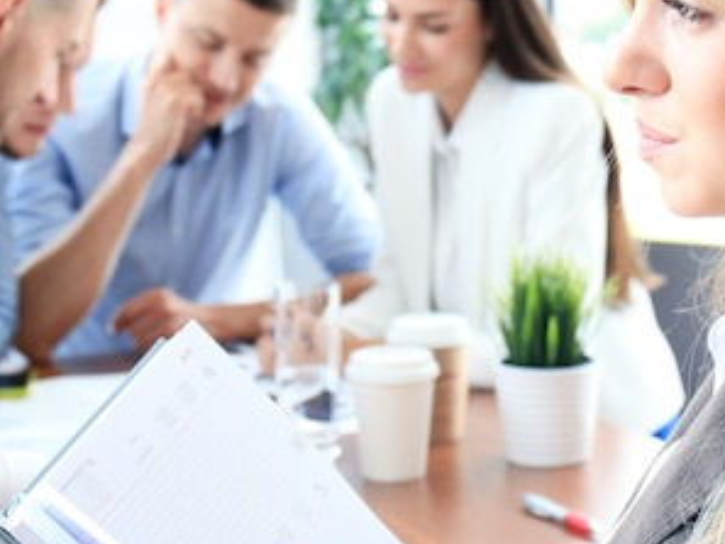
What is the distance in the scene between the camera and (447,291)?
2.75 meters

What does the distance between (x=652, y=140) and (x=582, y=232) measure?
159 cm

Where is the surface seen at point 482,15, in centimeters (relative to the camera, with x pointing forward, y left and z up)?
(284, -24, 52)

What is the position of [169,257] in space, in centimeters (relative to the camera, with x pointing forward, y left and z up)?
(315, 43, 3)

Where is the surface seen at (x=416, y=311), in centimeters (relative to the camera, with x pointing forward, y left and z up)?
(274, -10, -8)

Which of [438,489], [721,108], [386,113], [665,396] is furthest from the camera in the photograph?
[386,113]

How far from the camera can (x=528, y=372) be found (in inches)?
67.2

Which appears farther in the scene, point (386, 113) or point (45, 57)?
point (386, 113)

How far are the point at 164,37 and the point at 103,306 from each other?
0.59 metres

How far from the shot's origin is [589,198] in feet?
8.63

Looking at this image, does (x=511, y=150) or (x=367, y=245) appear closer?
(x=511, y=150)

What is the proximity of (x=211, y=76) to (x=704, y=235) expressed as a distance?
4.15ft

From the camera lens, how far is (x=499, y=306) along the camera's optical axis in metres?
1.80

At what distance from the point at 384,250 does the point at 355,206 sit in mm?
429

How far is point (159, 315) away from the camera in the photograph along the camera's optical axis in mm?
2556

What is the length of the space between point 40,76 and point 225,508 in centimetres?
110

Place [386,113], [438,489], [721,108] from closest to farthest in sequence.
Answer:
[721,108]
[438,489]
[386,113]

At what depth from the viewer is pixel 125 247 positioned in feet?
10.2

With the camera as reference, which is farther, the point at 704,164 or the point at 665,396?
the point at 665,396

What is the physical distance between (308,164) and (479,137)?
57cm

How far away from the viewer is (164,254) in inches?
124

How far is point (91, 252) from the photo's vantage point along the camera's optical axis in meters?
2.73

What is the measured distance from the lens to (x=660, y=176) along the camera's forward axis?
101 cm
